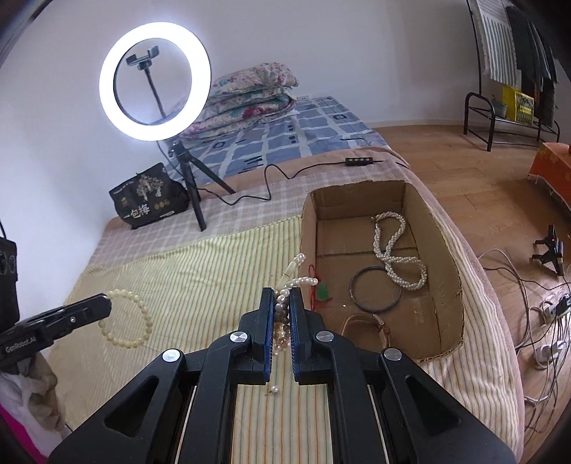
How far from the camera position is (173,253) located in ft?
1.401

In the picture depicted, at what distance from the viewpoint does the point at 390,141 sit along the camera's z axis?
4.063 ft

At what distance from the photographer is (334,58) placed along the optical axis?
1115mm

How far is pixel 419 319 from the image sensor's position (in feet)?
0.680

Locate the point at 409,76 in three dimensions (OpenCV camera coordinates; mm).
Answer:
(967, -1215, 1105)

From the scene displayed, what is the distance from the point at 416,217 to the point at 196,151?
1.042 meters

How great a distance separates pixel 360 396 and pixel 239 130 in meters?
1.196

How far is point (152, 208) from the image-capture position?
535 mm

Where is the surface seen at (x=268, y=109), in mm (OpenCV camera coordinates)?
(-65, -663, 1001)

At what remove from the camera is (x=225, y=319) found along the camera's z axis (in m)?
0.288

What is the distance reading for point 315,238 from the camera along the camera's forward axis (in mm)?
343

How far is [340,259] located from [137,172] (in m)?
0.991

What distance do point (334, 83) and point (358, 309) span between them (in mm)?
1582

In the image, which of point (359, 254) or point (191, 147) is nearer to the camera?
point (359, 254)

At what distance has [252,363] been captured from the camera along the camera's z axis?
0.221 ft

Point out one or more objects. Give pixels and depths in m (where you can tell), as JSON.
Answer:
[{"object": "dark bangle", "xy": [375, 289]}, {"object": "loose pearl earring", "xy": [273, 390], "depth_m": 0.204}, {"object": "cardboard box", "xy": [446, 271], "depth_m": 0.197}, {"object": "switch", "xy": [360, 161], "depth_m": 0.481}, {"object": "bracelet", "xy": [125, 321]}, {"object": "tripod", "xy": [188, 179], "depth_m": 0.438}]

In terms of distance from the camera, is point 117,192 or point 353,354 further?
point 117,192

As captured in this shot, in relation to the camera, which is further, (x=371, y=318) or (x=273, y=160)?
(x=273, y=160)
